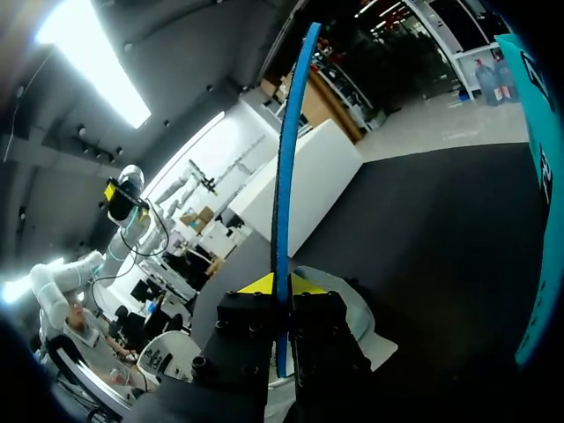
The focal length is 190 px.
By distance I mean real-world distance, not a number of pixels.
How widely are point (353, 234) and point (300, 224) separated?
0.12 m

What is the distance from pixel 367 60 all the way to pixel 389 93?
86.5 cm

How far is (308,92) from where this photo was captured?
280.5 cm

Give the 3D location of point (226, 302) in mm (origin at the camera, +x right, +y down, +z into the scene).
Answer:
(-26, 43, 74)

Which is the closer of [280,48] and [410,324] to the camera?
[410,324]

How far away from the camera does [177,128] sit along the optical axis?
3.98 m

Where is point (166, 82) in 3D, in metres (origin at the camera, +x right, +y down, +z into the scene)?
(-2.294, -2.471, 2.506)

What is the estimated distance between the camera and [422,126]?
5.478 feet

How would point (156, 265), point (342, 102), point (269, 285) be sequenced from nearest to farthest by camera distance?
point (269, 285) → point (156, 265) → point (342, 102)

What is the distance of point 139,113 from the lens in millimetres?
1573

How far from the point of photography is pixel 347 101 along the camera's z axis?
2.76 metres

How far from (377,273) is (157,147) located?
5.25 meters

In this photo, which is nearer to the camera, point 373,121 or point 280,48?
point 373,121

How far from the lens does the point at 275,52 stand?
125.23 inches

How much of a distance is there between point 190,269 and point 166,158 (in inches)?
110.53

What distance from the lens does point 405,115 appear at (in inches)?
87.06

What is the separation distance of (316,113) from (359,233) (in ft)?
11.06

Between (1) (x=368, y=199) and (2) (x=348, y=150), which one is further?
(2) (x=348, y=150)

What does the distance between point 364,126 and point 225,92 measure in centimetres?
379.0

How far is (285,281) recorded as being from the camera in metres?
0.09

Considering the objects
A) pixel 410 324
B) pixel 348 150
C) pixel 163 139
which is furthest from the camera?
pixel 163 139

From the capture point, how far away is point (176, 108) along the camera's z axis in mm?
3592

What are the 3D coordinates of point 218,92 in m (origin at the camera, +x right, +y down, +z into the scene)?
(-1.784, -3.175, 4.227)
